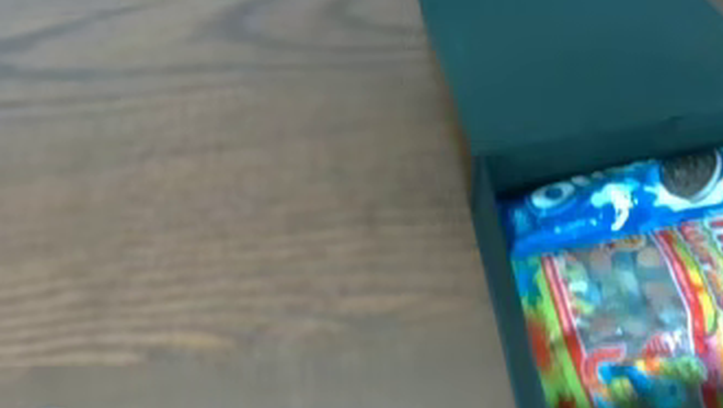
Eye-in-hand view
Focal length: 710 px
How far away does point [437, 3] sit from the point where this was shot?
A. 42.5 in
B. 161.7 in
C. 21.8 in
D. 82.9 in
C
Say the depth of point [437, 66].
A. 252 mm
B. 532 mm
B
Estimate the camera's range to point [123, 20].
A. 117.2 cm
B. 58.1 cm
B
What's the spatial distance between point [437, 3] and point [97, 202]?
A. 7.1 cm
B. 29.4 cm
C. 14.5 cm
B
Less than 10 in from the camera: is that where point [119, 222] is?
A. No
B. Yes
A
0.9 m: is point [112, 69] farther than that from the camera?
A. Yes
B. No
B
